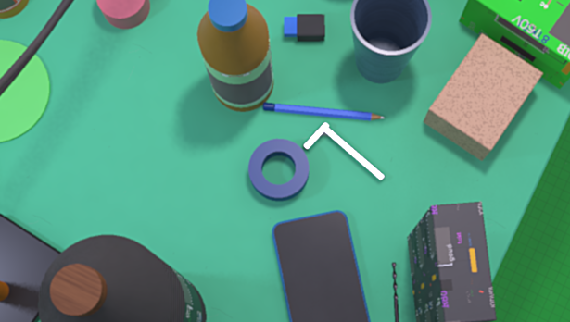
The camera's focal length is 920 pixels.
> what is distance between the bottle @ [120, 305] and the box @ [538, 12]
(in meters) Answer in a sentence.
In the real scene, the bottle @ [120, 305] and the box @ [538, 12] are separated by 0.482 m, point to point.
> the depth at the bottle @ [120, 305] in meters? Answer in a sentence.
The distance between the lens and the bottle @ [120, 305] is 0.574 m.
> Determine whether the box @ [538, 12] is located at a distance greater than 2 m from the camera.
No
